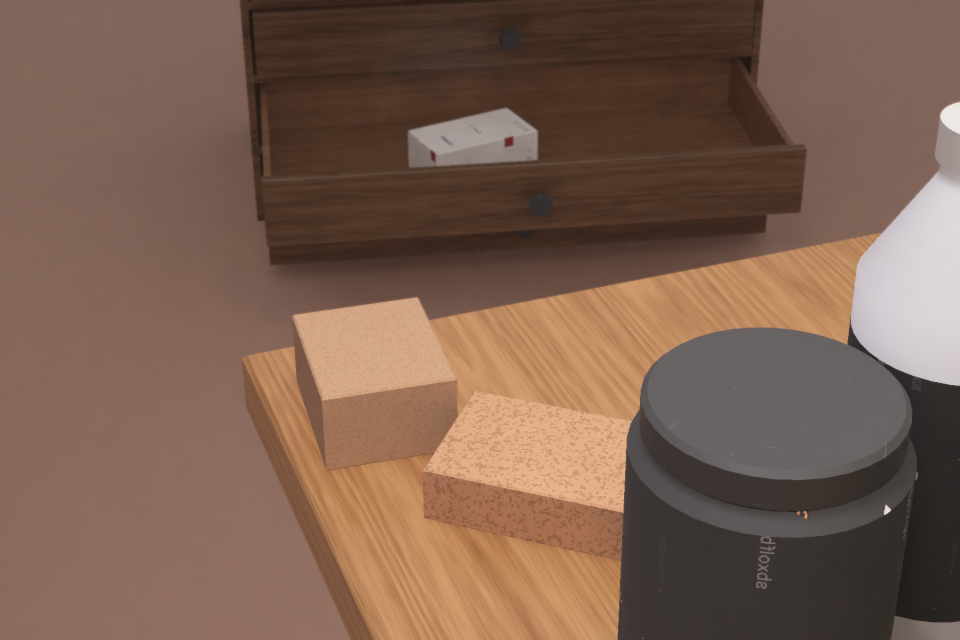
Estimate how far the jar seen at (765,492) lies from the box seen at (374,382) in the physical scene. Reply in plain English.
The real-world distance between the box seen at (374,382) and the jar seen at (765,492) is approximately 22.2 cm.

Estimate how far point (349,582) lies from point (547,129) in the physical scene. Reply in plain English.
The real-world distance between point (547,129) and point (349,582) is approximately 168.3 cm.

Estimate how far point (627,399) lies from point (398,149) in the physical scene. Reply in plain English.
The real-world distance between point (398,149) and point (627,399) is approximately 152.5 cm.

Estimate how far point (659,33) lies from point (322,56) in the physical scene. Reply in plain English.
The real-world distance between point (322,56) and point (659,33) is approximately 42.6 cm.

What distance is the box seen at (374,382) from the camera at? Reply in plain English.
The box seen at (374,382) is at a depth of 68.7 cm.

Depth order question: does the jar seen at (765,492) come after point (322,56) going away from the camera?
No.

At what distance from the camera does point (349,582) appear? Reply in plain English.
From the lens, point (349,582) is about 64.0 cm away.

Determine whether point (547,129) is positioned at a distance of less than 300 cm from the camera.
Yes.

